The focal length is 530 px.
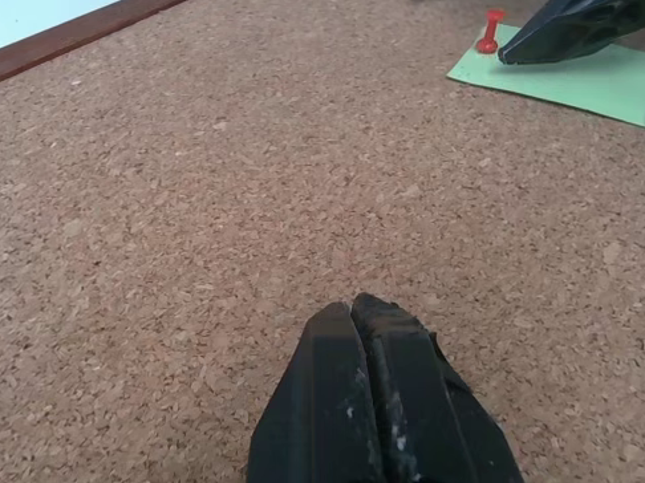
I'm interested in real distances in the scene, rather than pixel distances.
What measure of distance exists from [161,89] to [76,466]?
0.124m

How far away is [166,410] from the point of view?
0.094 metres

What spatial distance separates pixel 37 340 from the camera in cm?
10.5

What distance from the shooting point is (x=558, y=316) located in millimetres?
110

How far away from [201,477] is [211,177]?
8.0 cm

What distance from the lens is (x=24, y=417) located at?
0.093 m

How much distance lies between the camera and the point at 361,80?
177 millimetres

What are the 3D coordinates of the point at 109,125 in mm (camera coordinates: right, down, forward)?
(-64, -35, 159)

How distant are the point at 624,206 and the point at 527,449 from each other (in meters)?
0.076

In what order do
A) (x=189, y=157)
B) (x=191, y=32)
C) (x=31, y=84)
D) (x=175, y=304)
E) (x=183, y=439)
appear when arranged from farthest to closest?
(x=191, y=32)
(x=31, y=84)
(x=189, y=157)
(x=175, y=304)
(x=183, y=439)

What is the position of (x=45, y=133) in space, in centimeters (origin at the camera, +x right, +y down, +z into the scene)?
(-8.3, -3.2, 15.6)

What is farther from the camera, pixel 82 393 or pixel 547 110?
pixel 547 110

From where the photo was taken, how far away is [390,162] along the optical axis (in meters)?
0.146

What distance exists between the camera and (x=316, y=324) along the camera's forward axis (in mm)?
88

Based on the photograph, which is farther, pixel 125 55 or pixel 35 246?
pixel 125 55

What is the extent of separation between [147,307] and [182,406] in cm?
2.6

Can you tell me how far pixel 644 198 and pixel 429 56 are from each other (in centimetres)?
8.8

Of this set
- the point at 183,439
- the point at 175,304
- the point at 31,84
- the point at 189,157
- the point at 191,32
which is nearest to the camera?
the point at 183,439

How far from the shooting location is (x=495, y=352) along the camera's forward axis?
104 millimetres

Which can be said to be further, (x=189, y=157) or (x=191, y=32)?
(x=191, y=32)

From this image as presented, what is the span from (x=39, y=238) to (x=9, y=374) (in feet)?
0.126

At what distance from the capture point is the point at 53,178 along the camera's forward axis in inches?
5.55

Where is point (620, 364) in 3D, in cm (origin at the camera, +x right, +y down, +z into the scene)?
(5.9, 2.4, 10.2)
